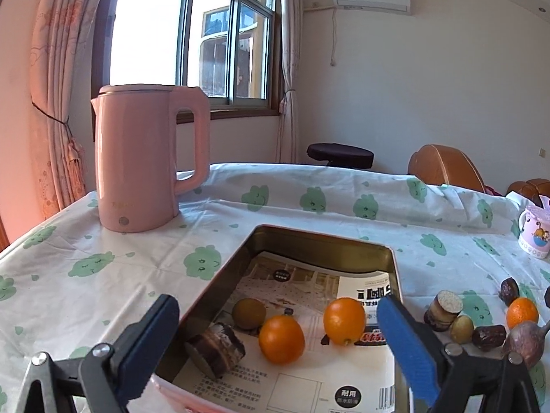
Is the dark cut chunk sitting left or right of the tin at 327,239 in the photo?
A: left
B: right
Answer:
A
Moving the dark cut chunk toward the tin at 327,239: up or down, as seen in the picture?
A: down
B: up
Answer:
B
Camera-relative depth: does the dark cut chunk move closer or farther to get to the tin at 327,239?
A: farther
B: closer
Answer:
A
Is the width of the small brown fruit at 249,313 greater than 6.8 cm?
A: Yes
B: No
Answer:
B
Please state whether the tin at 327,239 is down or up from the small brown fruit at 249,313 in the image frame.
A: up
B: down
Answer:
A
